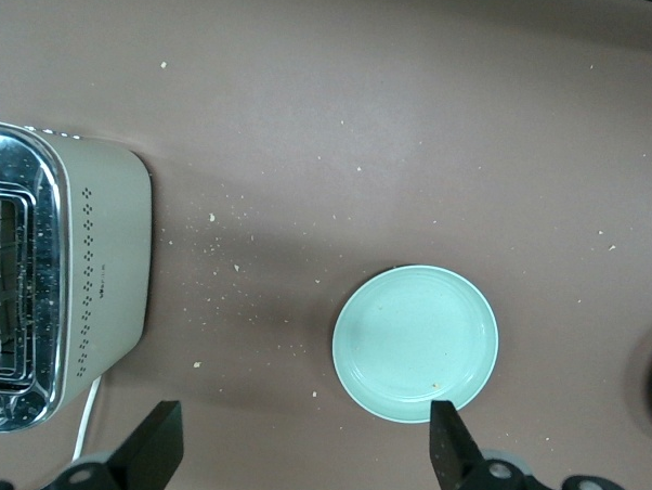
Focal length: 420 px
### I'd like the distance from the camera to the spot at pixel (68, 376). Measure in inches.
Maybe 13.8 inches.

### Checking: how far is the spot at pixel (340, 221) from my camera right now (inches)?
Around 19.6 inches.

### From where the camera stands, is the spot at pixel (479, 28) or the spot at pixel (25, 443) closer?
The nearer one is the spot at pixel (479, 28).

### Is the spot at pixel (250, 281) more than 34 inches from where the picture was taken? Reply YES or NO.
NO

